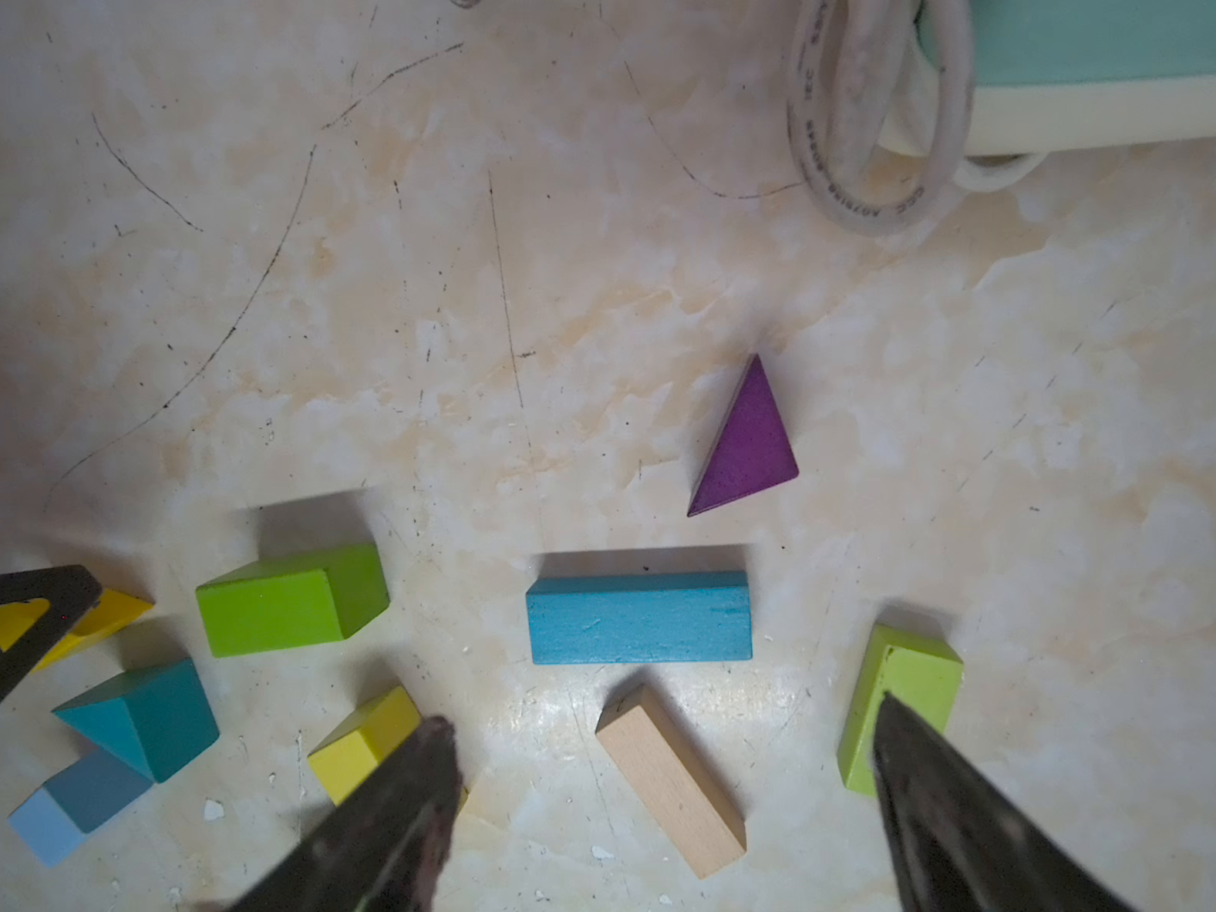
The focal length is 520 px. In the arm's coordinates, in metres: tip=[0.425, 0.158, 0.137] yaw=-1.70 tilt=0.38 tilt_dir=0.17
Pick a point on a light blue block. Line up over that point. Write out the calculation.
Light blue block: pixel (69, 807)
Where the gripper would land: (705, 548)
Error right in the image ~ -0.286 m
Error up in the image ~ -0.117 m
Image right, in the arm's axes = (cos(yaw), sin(yaw)) = (cos(-1.70), sin(-1.70)) = (-0.129, -0.992)
Image up, in the arm's axes = (-sin(yaw), cos(yaw)) = (0.992, -0.129)
Move = error right * image right + error up * image up = -0.286 * (-0.129, -0.992) + (-0.117) * (0.992, -0.129) = (-0.079, 0.299) m
New position = tip + move = (0.425, 0.158) + (-0.079, 0.299) = (0.346, 0.457) m
Length of the move = sqrt((-0.079)**2 + 0.299**2) = 0.309 m
Lined up to begin with (within 0.02 m)? 0.309 >= 0.02, so no
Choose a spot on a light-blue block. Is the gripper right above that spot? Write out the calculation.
Light-blue block: pixel (624, 618)
Where the gripper would land: (705, 548)
Error right in the image ~ -0.031 m
Error up in the image ~ -0.023 m
Image right, in the arm's axes = (cos(yaw), sin(yaw)) = (cos(-1.70), sin(-1.70)) = (-0.129, -0.992)
Image up, in the arm's axes = (-sin(yaw), cos(yaw)) = (0.992, -0.129)
Move = error right * image right + error up * image up = -0.031 * (-0.129, -0.992) + (-0.023) * (0.992, -0.129) = (-0.019, 0.034) m
New position = tip + move = (0.425, 0.158) + (-0.019, 0.034) = (0.406, 0.192) m
Length of the move = sqrt((-0.019)**2 + 0.034**2) = 0.039 m
Lined up (within 0.02 m)? 0.039 >= 0.02, so no
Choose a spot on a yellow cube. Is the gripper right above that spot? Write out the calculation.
Yellow cube: pixel (377, 727)
Where the gripper would land: (705, 548)
Error right in the image ~ -0.136 m
Error up in the image ~ -0.072 m
Image right, in the arm's axes = (cos(yaw), sin(yaw)) = (cos(-1.70), sin(-1.70)) = (-0.129, -0.992)
Image up, in the arm's axes = (-sin(yaw), cos(yaw)) = (0.992, -0.129)
Move = error right * image right + error up * image up = -0.136 * (-0.129, -0.992) + (-0.072) * (0.992, -0.129) = (-0.054, 0.144) m
New position = tip + move = (0.425, 0.158) + (-0.054, 0.144) = (0.371, 0.302) m
Length of the move = sqrt((-0.054)**2 + 0.144**2) = 0.154 m
Lined up (within 0.02 m)? 0.154 >= 0.02, so no
